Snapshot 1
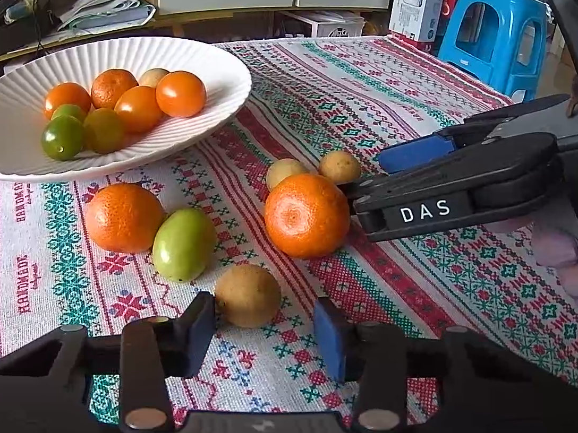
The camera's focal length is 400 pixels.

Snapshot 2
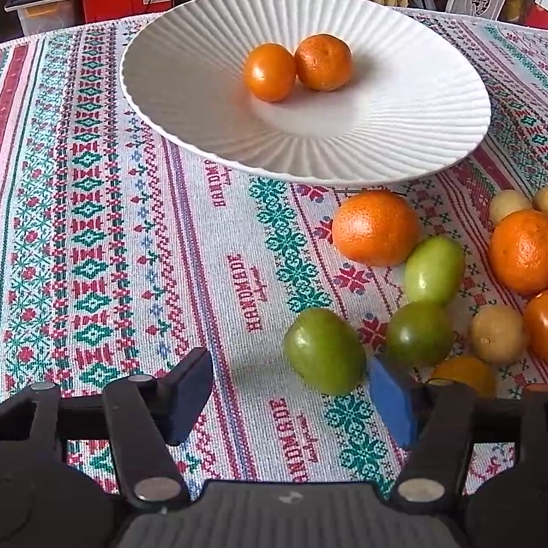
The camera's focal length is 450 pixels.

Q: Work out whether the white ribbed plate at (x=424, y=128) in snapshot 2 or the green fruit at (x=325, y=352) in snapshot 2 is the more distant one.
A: I'd go with the white ribbed plate.
